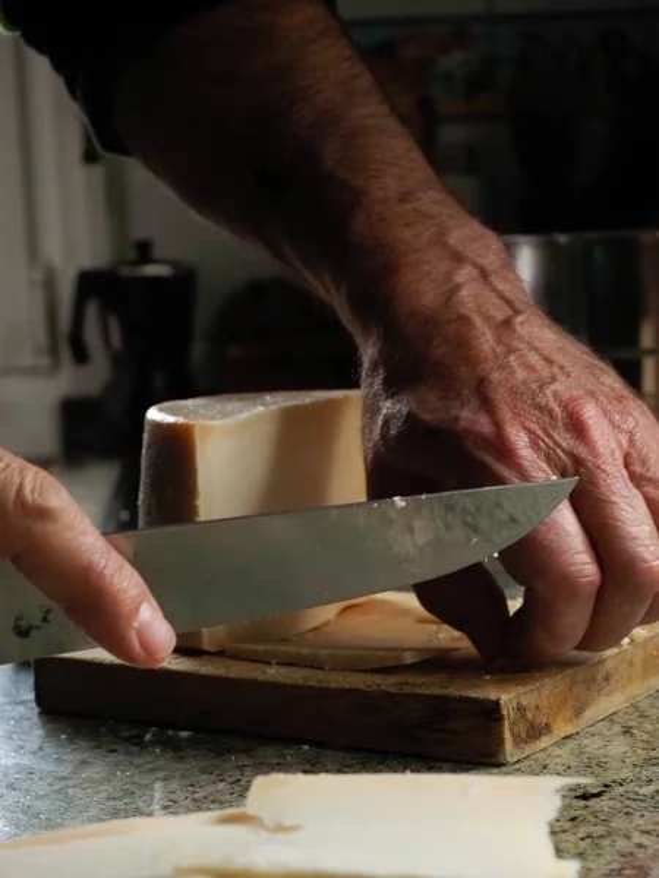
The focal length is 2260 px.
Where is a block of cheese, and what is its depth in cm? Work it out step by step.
Pixel: (251, 473)
Edge pixels: (180, 646), (318, 391)
Apparent size = √((318 - 180)² + (646 - 391)²) = 290 px
Real size ≈ 13.0 cm
Depth = focal length · real size / apparent size = 2260 · 13.0 / 290 = 101.3 cm
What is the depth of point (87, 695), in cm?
98.9
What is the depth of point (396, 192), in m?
1.046
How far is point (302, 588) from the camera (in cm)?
87.4
